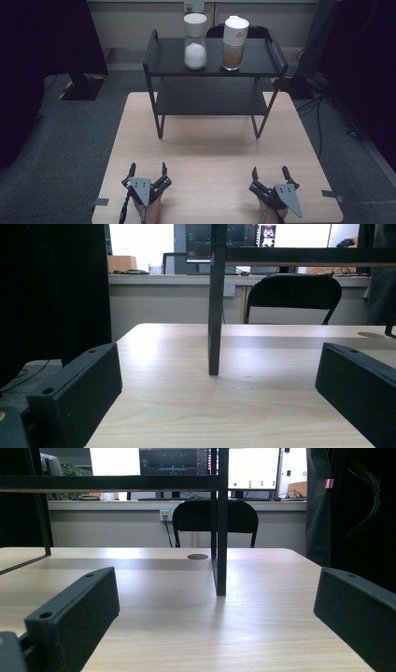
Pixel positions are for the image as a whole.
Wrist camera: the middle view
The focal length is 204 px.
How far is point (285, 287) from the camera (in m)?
0.94
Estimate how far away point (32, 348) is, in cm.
110.2
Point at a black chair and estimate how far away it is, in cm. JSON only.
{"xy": [293, 294], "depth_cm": 95.5}
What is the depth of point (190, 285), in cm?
147.5
